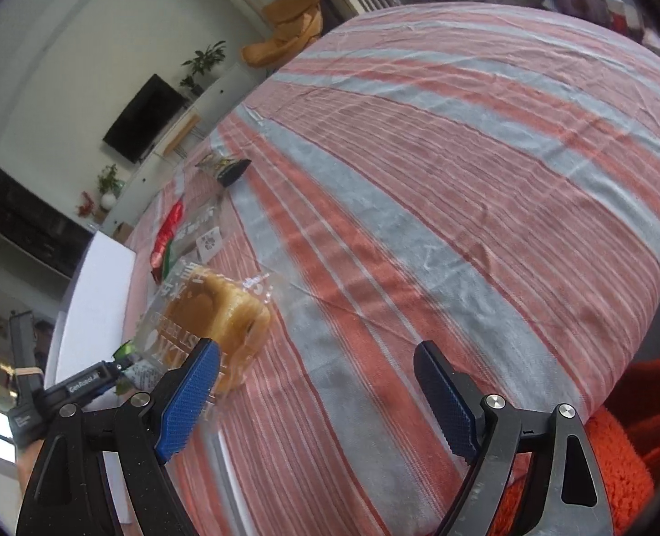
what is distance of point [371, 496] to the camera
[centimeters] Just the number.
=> 10.1
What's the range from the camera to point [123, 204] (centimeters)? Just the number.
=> 231.9
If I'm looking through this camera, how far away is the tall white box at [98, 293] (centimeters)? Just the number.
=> 33.4
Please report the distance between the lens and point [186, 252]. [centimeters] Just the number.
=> 25.8
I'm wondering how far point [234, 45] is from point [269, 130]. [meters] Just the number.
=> 2.724
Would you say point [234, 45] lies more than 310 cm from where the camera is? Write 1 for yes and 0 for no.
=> 0
